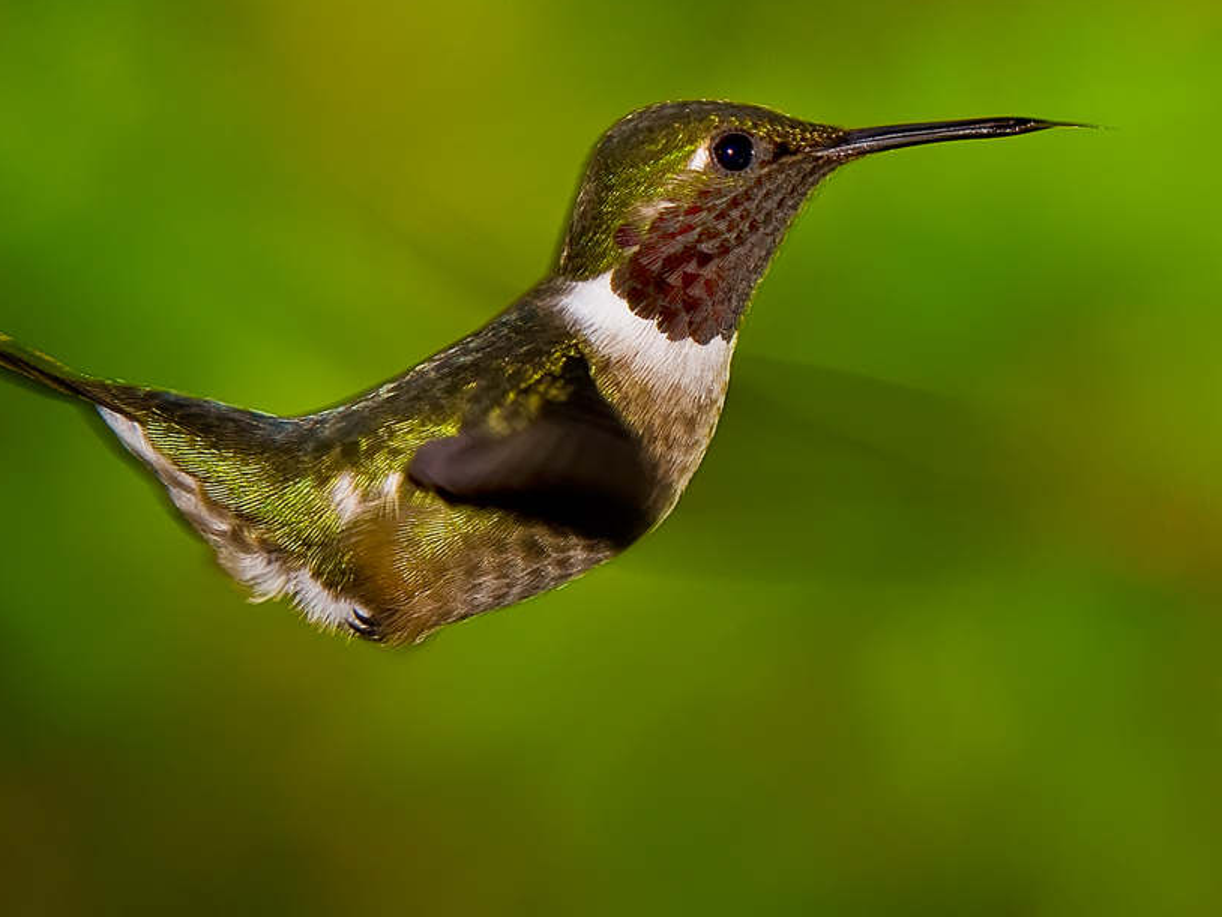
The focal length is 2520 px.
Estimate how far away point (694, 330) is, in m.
0.14
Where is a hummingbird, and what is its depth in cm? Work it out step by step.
Location: (496, 396)
Endpoints: (191, 526), (1039, 129)
Size in the image = sqrt((1039 - 191)^2 + (526 - 129)^2) = 936 px
Actual size: about 5.3 cm
Depth = focal length * actual size / size in the image = 2520 * 5.3 / 936 = 14.3 cm
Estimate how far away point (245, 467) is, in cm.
14.9
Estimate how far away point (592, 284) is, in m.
0.14
